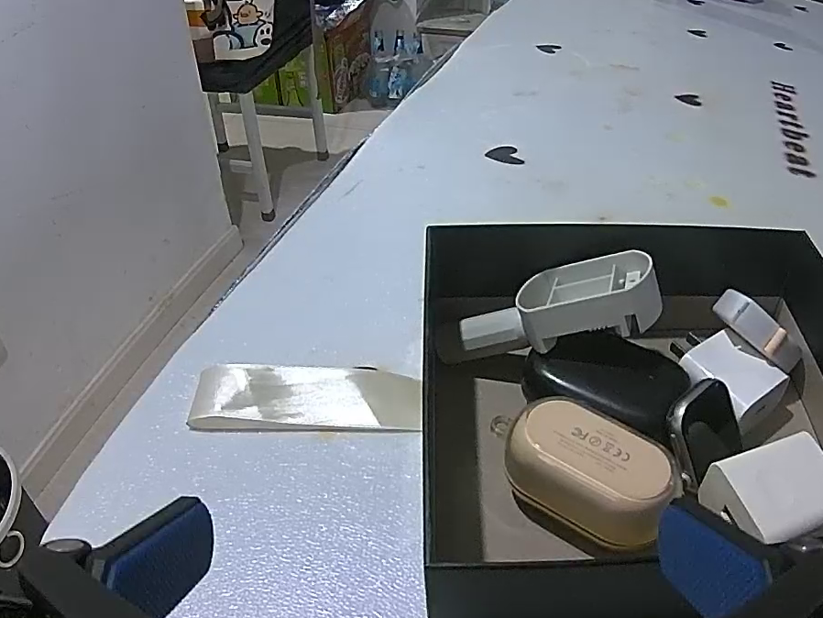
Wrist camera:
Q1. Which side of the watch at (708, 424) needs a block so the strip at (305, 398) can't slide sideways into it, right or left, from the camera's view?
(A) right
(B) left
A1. B

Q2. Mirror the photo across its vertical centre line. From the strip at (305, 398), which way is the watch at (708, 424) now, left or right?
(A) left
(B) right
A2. A

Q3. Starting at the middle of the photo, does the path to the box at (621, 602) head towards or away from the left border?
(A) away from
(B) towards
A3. A

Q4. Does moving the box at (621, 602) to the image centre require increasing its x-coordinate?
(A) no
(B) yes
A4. A

